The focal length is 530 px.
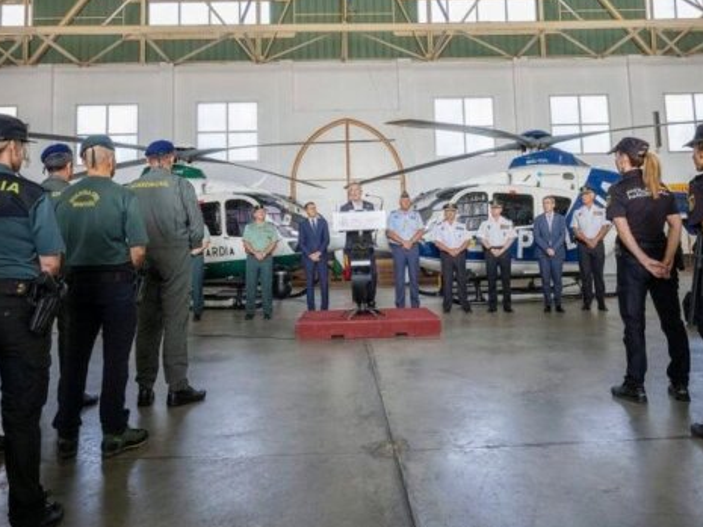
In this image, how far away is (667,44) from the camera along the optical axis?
13852mm

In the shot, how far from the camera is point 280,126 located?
1349 centimetres

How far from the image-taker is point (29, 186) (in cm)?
215

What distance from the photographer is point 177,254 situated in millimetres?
3634

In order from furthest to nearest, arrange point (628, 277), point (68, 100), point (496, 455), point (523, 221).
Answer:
1. point (68, 100)
2. point (523, 221)
3. point (628, 277)
4. point (496, 455)

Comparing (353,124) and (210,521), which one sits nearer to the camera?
(210,521)

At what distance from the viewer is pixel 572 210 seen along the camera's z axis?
27.3ft

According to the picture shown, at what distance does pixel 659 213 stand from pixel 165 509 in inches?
132

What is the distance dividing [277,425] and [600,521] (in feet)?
5.86

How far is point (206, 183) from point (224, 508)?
26.4 ft

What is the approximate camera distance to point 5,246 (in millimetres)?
2029

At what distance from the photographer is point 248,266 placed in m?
7.71

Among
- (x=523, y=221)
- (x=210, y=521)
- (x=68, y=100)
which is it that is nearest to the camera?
(x=210, y=521)

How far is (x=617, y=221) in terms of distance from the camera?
354 cm

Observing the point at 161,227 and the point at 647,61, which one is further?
the point at 647,61

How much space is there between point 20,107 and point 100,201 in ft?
42.7

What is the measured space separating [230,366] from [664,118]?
13888 millimetres

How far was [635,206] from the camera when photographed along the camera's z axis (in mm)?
3570

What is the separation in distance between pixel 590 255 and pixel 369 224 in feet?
13.3

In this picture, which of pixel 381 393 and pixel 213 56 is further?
pixel 213 56

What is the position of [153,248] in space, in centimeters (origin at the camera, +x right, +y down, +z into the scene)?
(-133, -11, 360)

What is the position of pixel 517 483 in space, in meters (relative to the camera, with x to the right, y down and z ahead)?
(0.72, 0.94, 2.39)

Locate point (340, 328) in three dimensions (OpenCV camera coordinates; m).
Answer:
(-0.11, 0.66, 5.68)
